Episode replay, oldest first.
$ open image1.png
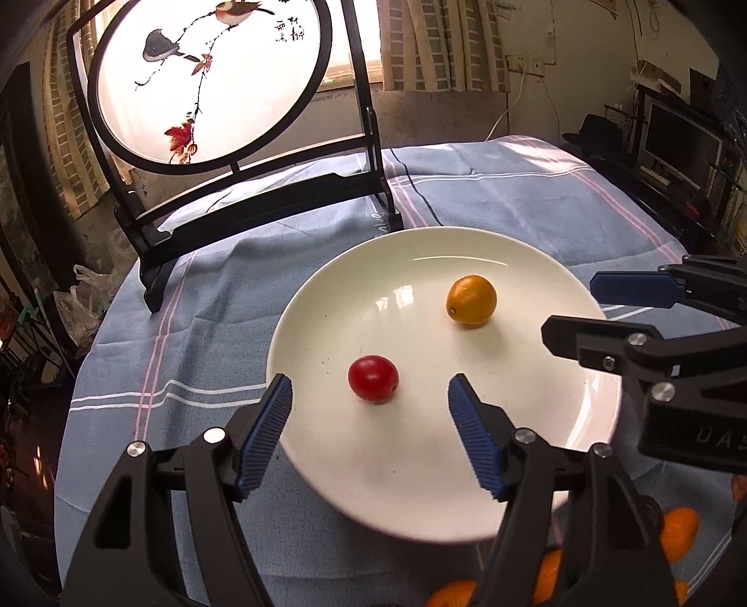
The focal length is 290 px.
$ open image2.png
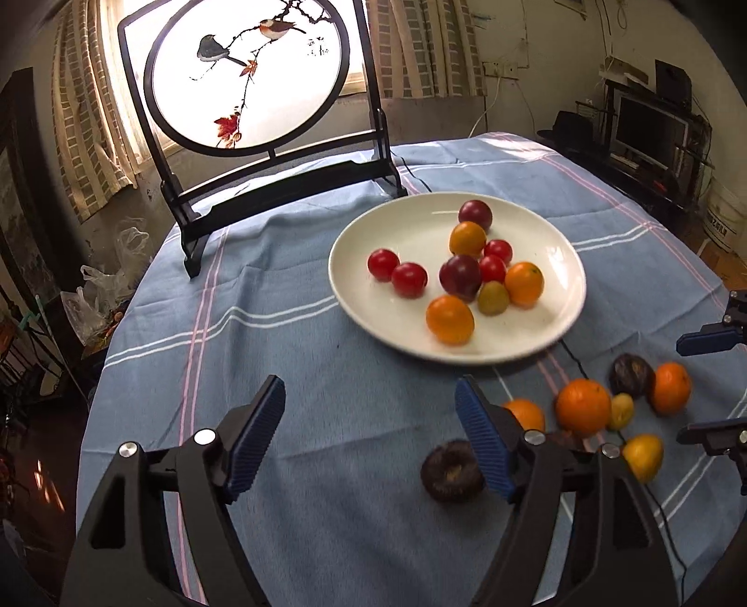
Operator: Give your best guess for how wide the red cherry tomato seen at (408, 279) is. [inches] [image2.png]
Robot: 1.2in
